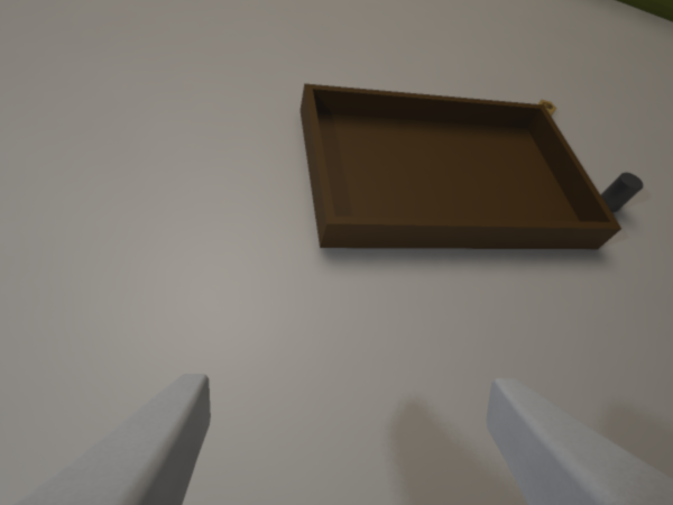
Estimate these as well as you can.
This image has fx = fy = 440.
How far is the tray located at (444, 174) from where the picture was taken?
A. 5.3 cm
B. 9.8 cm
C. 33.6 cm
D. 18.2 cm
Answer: C
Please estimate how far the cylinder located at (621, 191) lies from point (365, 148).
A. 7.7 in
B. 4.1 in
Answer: A
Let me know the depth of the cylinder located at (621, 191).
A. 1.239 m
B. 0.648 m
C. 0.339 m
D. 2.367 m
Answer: C
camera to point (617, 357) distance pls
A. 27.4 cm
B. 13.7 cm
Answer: A
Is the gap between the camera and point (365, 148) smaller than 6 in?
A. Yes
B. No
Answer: B
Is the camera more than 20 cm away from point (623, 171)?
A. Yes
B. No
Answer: A
